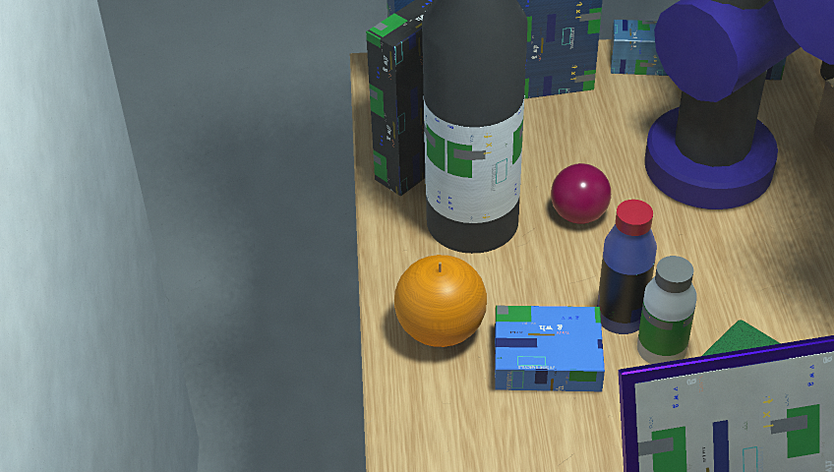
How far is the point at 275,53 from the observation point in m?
2.62

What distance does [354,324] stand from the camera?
83.81 inches

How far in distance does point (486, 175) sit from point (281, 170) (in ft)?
4.06

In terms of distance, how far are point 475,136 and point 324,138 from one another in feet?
4.31

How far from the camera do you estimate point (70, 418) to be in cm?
119.2

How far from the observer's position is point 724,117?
123.5 cm

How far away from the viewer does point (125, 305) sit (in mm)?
1474

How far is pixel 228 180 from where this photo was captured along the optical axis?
2.37 meters

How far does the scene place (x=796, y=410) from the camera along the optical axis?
94.0 cm

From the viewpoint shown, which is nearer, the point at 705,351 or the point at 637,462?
the point at 637,462

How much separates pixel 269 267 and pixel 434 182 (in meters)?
1.04

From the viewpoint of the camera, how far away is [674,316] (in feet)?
3.63

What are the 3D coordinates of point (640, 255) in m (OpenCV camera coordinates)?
(0.185, 0.016, 1.115)

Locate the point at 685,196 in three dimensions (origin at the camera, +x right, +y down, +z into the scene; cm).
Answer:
(25.5, -3.8, 128.2)

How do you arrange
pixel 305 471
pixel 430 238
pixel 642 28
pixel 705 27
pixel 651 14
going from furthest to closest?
pixel 651 14 → pixel 305 471 → pixel 642 28 → pixel 430 238 → pixel 705 27

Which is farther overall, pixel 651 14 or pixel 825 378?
pixel 651 14

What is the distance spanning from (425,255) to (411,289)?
0.400 feet
